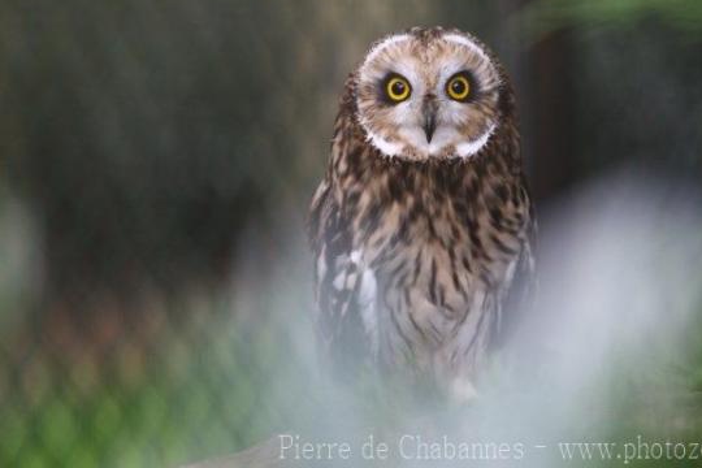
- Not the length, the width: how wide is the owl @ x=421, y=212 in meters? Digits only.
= 0.127
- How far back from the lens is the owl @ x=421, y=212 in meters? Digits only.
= 1.105
